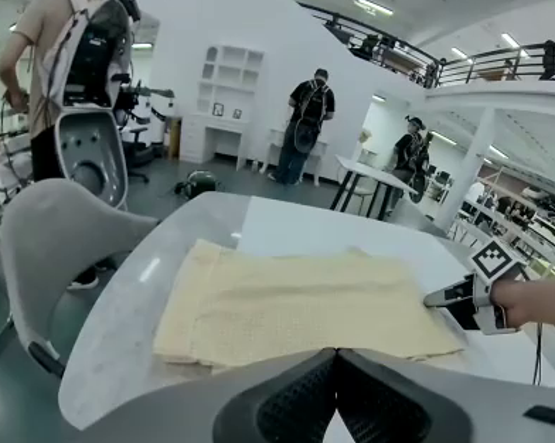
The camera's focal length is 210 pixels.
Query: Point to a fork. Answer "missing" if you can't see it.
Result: missing
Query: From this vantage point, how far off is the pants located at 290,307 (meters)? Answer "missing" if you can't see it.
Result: 0.3
